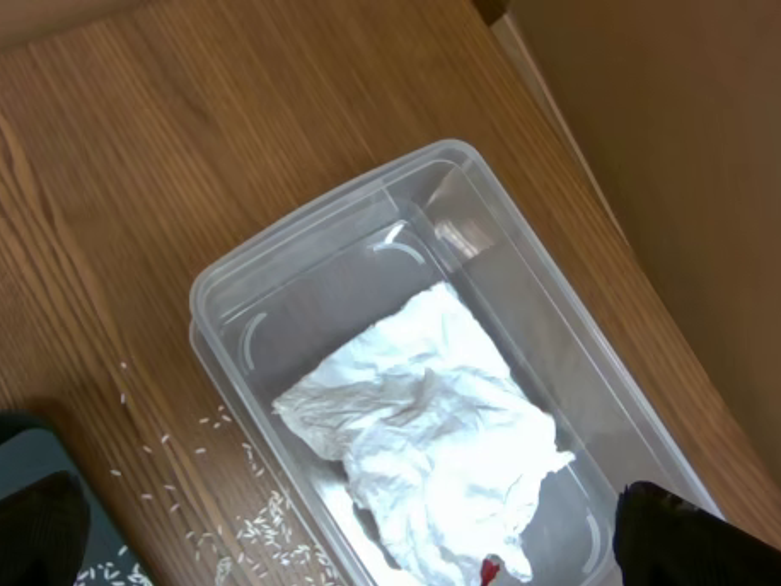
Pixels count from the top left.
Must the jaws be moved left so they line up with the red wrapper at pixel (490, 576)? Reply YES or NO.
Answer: NO
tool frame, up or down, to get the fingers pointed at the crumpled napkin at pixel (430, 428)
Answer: down
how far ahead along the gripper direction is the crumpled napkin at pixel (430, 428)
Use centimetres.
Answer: 19.7
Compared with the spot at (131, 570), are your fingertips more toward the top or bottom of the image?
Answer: top
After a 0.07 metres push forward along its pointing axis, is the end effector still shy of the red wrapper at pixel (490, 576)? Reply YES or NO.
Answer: YES
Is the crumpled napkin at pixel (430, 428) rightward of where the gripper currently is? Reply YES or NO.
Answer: YES
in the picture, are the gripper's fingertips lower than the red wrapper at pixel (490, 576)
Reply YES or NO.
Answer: NO
